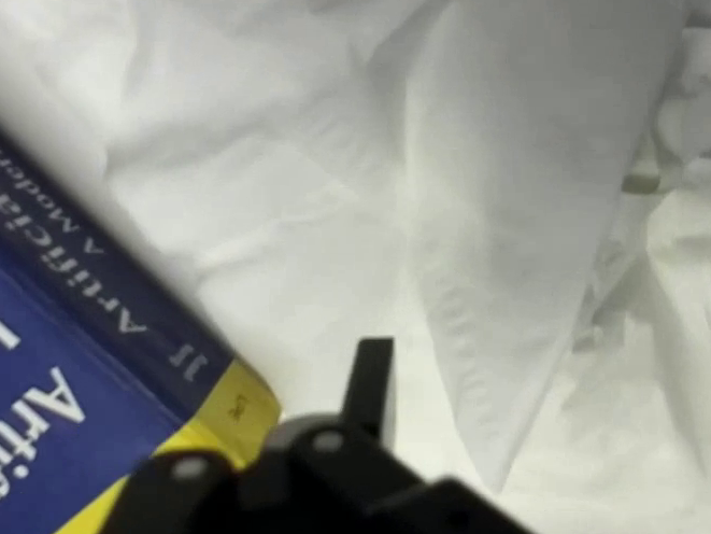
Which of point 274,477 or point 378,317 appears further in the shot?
point 378,317

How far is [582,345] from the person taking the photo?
0.244 metres

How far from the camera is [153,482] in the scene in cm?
10.9

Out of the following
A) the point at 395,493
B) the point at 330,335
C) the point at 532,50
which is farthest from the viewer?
the point at 330,335

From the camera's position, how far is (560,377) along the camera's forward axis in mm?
249

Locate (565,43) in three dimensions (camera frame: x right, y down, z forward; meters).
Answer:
(0.060, -0.064, 0.220)

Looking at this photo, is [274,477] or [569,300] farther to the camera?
[569,300]

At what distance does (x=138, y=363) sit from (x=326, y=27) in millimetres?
106

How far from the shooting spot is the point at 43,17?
0.774 feet

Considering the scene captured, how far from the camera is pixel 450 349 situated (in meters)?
0.247

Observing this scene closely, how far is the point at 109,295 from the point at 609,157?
0.485 feet

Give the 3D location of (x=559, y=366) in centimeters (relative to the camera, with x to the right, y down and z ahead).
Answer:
(6.6, 3.2, 24.8)

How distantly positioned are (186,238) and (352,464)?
15.1 cm

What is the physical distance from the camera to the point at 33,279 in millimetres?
216

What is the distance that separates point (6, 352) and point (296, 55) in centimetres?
11.2

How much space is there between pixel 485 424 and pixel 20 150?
0.166 m

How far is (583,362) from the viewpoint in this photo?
24.6 cm

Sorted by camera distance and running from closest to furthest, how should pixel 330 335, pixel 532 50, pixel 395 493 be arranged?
pixel 395 493 → pixel 532 50 → pixel 330 335

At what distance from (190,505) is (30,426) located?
0.463 ft

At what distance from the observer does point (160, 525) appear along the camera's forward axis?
10.0 centimetres

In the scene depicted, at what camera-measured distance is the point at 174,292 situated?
0.835ft

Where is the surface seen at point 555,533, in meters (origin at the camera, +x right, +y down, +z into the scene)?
(0.071, 0.094, 0.271)

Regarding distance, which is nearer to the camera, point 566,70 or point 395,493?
point 395,493
